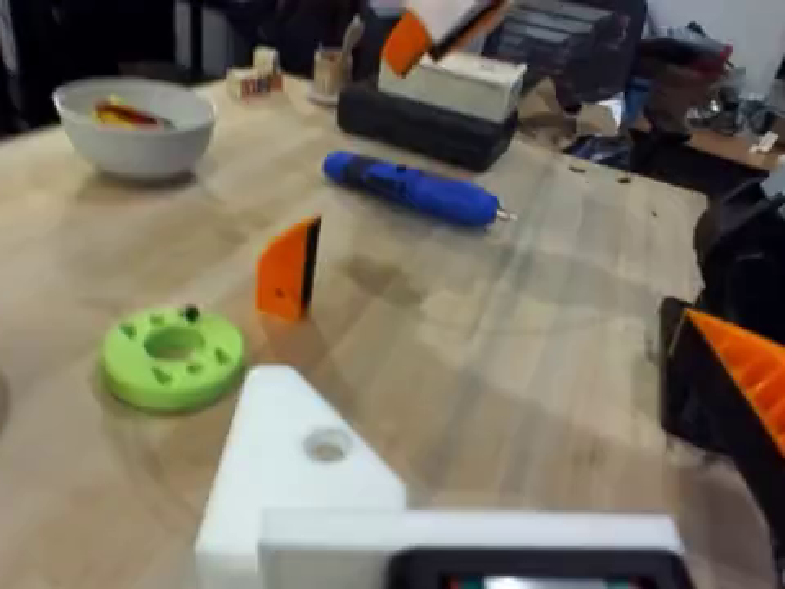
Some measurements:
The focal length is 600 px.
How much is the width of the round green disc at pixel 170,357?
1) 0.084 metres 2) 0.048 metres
1)
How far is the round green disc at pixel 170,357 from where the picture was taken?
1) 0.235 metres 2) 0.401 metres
2)
